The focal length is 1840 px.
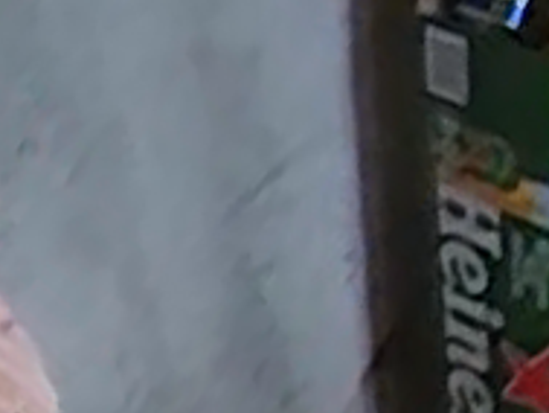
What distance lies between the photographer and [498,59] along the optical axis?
3.816 feet

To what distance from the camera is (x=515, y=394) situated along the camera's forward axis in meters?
1.262

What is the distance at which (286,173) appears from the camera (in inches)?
46.79

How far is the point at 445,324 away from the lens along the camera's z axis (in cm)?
128.6

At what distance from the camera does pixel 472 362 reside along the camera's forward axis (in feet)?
4.210

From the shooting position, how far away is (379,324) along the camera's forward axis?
1.376m

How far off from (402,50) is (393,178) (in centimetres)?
9.7

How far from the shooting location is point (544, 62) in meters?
1.134

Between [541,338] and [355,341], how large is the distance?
178mm

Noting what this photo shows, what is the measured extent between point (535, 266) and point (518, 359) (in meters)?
0.072

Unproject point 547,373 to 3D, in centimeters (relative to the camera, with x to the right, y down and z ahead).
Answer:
(18.6, 11.4, 124.6)

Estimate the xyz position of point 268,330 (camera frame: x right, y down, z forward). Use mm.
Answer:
(-4, 85, 1282)

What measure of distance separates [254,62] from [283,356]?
0.250 meters

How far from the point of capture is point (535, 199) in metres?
1.179

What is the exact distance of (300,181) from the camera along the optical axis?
1.215 m

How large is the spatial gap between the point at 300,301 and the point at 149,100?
251 millimetres

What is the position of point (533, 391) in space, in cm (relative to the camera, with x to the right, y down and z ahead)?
(17.7, 12.7, 125.5)

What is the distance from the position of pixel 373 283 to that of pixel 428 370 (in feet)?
0.251
